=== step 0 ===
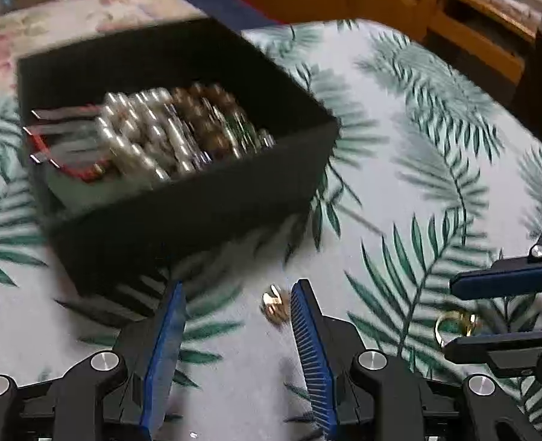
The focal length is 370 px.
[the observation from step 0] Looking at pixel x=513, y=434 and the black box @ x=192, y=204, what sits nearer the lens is pixel x=513, y=434.
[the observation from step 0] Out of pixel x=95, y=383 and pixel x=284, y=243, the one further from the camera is pixel x=284, y=243.
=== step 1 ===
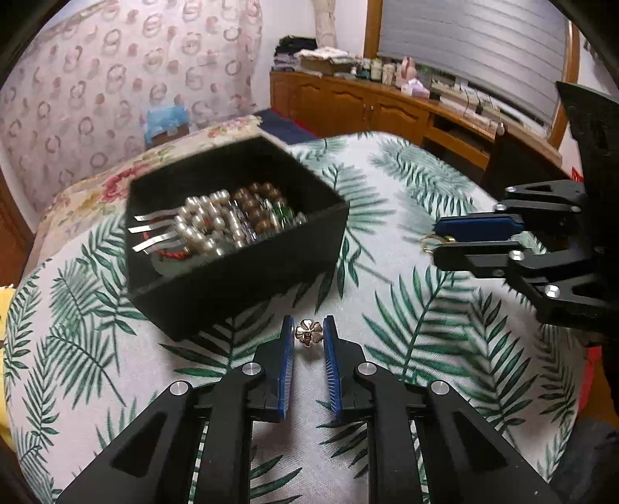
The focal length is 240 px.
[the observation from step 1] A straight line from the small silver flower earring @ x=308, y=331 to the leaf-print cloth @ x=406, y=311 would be seventy-three millimetres long.
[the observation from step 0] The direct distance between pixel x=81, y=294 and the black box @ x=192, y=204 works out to sixty-four millimetres.
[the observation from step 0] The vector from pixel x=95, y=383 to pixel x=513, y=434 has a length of eighty-eight millimetres.
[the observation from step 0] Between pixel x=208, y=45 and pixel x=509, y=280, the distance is two hundred twenty millimetres.
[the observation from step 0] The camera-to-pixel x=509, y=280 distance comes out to one hundred fifty-two millimetres.
